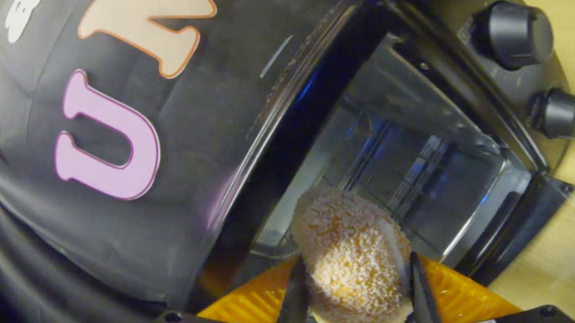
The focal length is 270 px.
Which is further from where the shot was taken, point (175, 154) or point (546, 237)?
point (175, 154)

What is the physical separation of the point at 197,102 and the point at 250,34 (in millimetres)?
186

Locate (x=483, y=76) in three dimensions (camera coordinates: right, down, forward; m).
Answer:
(0.078, -0.041, 0.086)

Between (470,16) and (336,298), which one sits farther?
(336,298)

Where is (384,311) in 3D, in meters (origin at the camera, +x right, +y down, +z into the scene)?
(0.037, 0.076, 0.098)

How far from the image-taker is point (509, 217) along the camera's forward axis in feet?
0.435

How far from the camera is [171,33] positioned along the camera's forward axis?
1.504ft

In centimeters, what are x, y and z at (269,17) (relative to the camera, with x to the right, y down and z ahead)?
(-5.6, -32.5, 48.2)

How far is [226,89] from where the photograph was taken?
21.02 inches

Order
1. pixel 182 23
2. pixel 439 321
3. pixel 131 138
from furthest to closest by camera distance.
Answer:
pixel 131 138, pixel 182 23, pixel 439 321

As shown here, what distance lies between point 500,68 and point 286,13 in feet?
1.657

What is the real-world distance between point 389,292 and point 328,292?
2.7cm

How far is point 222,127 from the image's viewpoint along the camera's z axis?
0.567 meters

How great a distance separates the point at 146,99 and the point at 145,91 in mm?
20

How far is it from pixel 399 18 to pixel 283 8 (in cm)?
50.1

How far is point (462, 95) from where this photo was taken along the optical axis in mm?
99

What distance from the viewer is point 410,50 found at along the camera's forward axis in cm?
9.0

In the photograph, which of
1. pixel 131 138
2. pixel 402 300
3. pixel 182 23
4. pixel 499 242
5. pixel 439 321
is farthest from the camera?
pixel 131 138

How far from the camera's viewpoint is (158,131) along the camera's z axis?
1.793 feet

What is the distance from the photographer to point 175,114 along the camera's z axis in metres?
0.538

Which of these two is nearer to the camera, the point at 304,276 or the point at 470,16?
the point at 470,16

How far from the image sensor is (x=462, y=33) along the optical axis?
77mm

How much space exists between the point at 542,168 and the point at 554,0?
28.3 cm
